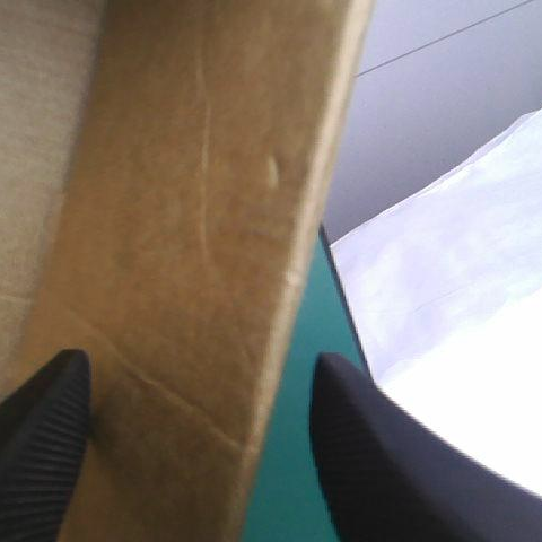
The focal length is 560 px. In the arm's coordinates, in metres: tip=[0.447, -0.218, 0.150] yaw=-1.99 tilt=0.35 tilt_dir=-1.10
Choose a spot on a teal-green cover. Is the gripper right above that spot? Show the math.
Teal-green cover: at (287, 475)
Where the gripper would land: (201, 391)
Offset right in the image ≈ 0.054 m
Offset up in the image ≈ -0.065 m
Image right, in the arm's axes = (cos(yaw), sin(yaw)) = (cos(-1.99), sin(-1.99)) = (-0.407, -0.913)
Image up, in the arm's axes = (-sin(yaw), cos(yaw)) = (0.913, -0.407)
Move = offset right × image right + offset up × image up = 0.054 × (-0.407, -0.913) + (-0.065) × (0.913, -0.407) = (-0.081, -0.023) m
Goal = tip + move = (0.447, -0.218) + (-0.081, -0.023) = (0.366, -0.241) m
Distance to move = √((-0.081)² + (-0.023)²) = 0.084 m
Lined up (within 0.02 m)? 0.084 ≥ 0.02, so no
